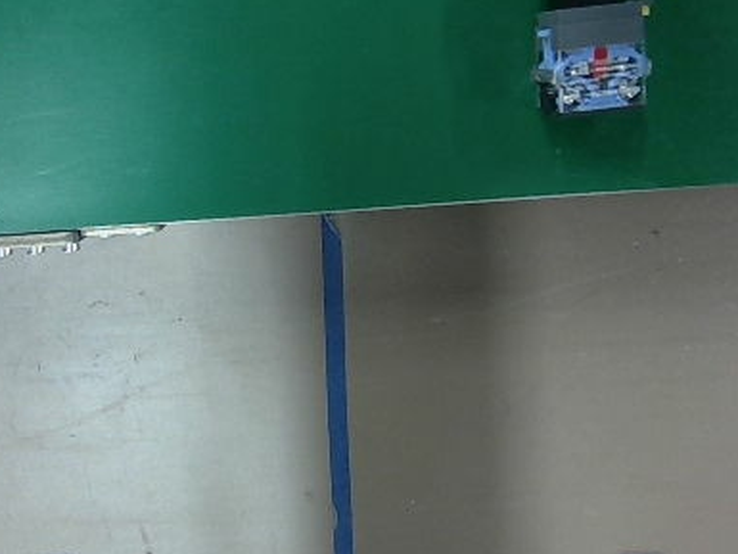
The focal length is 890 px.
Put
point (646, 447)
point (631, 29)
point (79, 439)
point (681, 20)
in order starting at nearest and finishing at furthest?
1. point (631, 29)
2. point (681, 20)
3. point (79, 439)
4. point (646, 447)

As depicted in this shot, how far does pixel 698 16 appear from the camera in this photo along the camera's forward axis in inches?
14.33

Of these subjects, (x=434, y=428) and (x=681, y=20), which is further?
(x=434, y=428)

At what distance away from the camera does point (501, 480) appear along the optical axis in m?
0.471

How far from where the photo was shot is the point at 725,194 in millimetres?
452

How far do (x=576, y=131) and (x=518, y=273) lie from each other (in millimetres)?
101

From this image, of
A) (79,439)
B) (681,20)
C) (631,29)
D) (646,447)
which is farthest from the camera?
(646,447)

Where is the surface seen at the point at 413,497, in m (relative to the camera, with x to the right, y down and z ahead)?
(0.022, 0.115, 0.469)

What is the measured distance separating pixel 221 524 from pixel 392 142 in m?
0.226

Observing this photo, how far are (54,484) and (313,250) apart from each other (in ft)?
0.592

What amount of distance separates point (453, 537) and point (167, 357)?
17.7 cm

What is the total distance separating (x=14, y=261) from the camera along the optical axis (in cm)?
42.2

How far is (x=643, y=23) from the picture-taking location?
1.117 feet

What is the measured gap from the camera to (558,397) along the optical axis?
1.527 ft

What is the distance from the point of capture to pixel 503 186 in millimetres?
368

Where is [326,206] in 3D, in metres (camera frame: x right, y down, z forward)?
(-0.017, -0.029, 0.362)

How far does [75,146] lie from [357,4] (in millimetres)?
126

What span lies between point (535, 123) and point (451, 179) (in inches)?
1.59

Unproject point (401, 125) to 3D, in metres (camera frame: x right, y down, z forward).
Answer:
(0.013, -0.061, 0.360)

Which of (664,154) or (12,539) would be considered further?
(12,539)

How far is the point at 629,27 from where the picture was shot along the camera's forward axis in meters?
0.340

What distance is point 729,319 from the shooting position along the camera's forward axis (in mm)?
466
